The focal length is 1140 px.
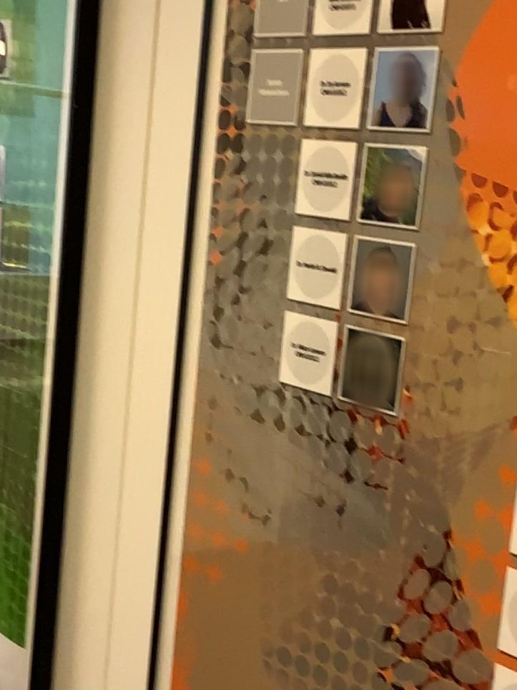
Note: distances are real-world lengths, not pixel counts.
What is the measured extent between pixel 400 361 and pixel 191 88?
447mm

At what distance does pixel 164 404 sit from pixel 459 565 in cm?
47

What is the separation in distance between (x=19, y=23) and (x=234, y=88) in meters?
0.49

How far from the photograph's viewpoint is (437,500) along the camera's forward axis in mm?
1053

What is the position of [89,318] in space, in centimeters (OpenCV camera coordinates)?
(-22, -3, 148)

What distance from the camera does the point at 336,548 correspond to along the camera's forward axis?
1.15 metres

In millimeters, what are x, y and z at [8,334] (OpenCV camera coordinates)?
(-356, -15, 1621)

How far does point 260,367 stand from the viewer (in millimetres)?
1211

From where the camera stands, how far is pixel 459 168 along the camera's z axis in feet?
3.30

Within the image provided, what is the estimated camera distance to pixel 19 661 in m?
1.63

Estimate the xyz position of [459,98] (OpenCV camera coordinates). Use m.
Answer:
(0.18, -0.22, 1.00)

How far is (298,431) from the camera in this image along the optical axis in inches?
46.1

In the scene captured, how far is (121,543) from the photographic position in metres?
1.46

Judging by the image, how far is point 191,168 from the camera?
4.36 feet

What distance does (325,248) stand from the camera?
44.4 inches
